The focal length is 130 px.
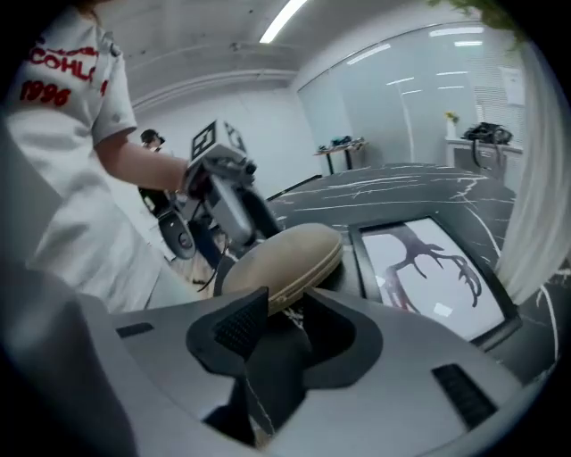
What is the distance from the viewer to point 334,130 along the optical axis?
2.514 meters

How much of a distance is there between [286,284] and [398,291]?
10.9 cm

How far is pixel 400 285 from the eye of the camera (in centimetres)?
10.1

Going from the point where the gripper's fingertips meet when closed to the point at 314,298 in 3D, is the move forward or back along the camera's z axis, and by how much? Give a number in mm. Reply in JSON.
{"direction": "back", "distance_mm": 23}

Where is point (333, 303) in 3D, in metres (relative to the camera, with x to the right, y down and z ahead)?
(0.031, 0.051, 0.076)

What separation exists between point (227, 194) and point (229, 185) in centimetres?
2.7

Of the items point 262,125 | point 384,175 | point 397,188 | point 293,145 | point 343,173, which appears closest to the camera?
point 397,188

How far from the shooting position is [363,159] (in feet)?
7.760

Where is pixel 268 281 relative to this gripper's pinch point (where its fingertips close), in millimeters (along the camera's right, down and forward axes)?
(-8, 1, 12)

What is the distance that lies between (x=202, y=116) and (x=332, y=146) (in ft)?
8.680

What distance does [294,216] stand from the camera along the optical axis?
1.127 ft

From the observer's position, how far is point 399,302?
0.089m

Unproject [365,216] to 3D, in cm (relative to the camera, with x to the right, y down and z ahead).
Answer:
(15.5, -1.4, 23.6)

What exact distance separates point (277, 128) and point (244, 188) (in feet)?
11.068

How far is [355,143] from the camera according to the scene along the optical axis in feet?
5.451

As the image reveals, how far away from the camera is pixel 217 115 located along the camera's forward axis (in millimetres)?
2187

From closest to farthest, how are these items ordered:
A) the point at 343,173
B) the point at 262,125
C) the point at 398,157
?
the point at 343,173 < the point at 398,157 < the point at 262,125

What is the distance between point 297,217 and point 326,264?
214 millimetres

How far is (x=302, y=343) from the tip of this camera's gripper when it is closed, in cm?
6.0

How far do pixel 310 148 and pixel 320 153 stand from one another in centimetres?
151.9

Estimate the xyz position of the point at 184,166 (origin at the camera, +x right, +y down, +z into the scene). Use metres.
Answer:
(-0.174, -0.099, 0.190)

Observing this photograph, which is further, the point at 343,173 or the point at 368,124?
the point at 368,124

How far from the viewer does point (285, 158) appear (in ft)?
10.115

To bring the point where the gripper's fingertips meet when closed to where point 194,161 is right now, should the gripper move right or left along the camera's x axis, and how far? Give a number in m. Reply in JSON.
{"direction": "left", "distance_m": 0.112}

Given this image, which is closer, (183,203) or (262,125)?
(183,203)

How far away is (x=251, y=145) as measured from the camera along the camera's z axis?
8.809ft

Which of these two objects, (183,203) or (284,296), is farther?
(183,203)
